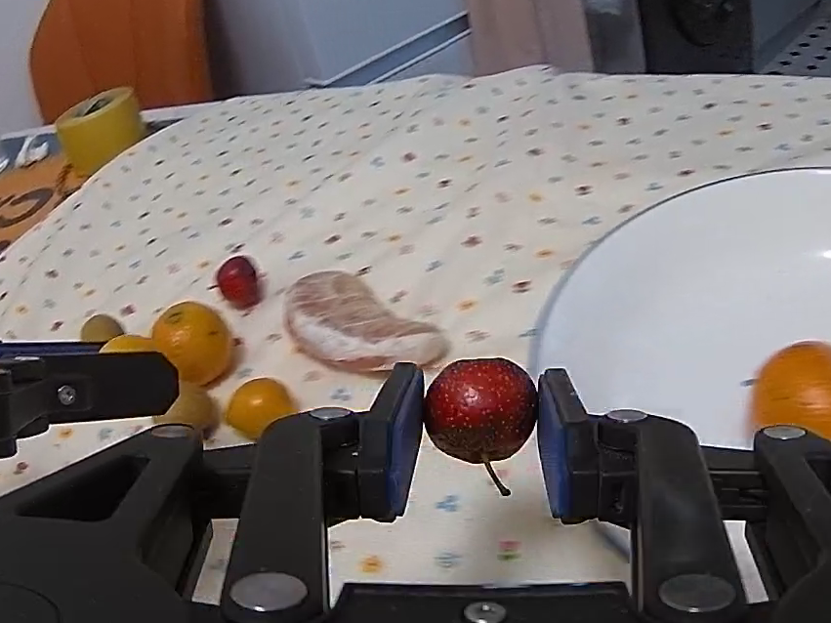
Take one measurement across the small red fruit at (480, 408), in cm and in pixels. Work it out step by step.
Actual size ≈ 2.0 cm
Opposite edges: (460, 459), (500, 358)
Size in the image = √((500 - 460)² + (459 - 358)²) = 109 px
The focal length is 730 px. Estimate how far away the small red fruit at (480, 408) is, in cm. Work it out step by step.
Distance from the camera = focal length · actual size / size in the image = 730 · 2.0 / 109 = 13.4 cm
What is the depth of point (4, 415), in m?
0.128
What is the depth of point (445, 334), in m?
0.305
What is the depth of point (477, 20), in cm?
126.8
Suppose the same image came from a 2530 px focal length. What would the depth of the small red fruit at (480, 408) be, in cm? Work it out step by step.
Distance from the camera = focal length · actual size / size in the image = 2530 · 2.0 / 109 = 46.4 cm
